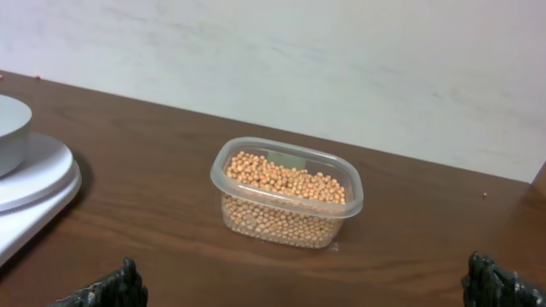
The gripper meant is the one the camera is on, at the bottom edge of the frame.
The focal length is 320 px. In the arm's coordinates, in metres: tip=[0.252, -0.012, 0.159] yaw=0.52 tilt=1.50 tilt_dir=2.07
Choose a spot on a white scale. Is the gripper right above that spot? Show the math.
White scale: at (33, 192)
Going straight down, the gripper lands: below the picture
Offset right in the picture ~ -0.212 m
Offset up in the picture ~ 0.171 m
Picture right, in the arm's axes = (cos(yaw), sin(yaw)) = (cos(0.52), sin(0.52)) = (0.868, 0.497)
Picture up, in the arm's axes = (-sin(yaw), cos(yaw)) = (-0.497, 0.868)
Move = offset right * picture right + offset up * picture up = -0.212 * (0.868, 0.497) + 0.171 * (-0.497, 0.868) = (-0.269, 0.043) m
New position = tip + move = (0.252, -0.012) + (-0.269, 0.043) = (-0.017, 0.031) m
Length of the move = sqrt((-0.269)**2 + 0.043**2) = 0.272 m
Lined up (within 0.02 m)? 0.272 >= 0.02, so no
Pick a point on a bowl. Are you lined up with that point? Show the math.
Bowl: at (6, 111)
Going straight down, the gripper lands: below the picture
Offset right in the picture ~ -0.270 m
Offset up in the picture ~ 0.229 m
Picture right, in the arm's axes = (cos(yaw), sin(yaw)) = (cos(0.52), sin(0.52)) = (0.868, 0.497)
Picture up, in the arm's axes = (-sin(yaw), cos(yaw)) = (-0.497, 0.868)
Move = offset right * picture right + offset up * picture up = -0.270 * (0.868, 0.497) + 0.229 * (-0.497, 0.868) = (-0.348, 0.065) m
New position = tip + move = (0.252, -0.012) + (-0.348, 0.065) = (-0.096, 0.053) m
Length of the move = sqrt((-0.348)**2 + 0.065**2) = 0.354 m
Lined up (within 0.02 m)? 0.354 >= 0.02, so no
